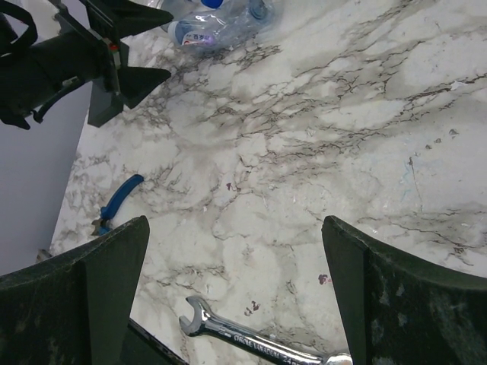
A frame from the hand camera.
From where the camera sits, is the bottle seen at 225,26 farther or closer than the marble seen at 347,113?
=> farther
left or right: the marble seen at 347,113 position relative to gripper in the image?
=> right
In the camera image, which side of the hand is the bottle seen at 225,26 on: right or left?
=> left
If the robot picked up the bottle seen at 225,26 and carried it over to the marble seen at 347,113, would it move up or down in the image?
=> down
